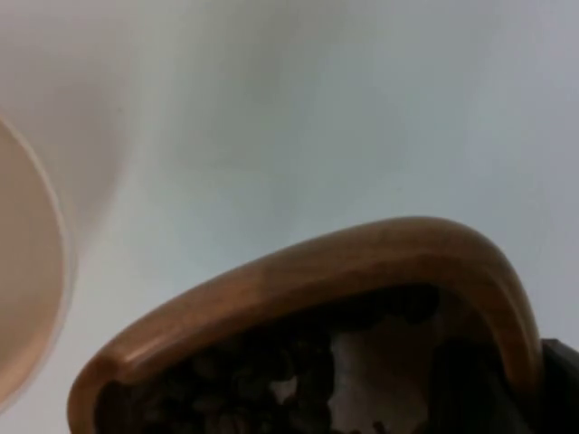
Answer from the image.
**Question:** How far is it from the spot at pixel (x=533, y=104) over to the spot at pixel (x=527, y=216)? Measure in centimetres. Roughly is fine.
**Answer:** 7 cm

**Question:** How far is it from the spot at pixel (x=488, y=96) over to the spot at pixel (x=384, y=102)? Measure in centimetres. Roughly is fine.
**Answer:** 7 cm

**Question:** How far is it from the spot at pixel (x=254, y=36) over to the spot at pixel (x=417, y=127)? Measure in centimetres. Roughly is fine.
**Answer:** 11 cm

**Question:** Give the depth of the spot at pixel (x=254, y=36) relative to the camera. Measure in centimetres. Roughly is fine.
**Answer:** 33 cm

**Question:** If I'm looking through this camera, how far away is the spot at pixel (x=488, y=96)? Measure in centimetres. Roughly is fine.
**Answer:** 35 cm

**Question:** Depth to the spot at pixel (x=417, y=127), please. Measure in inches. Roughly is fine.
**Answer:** 14 in

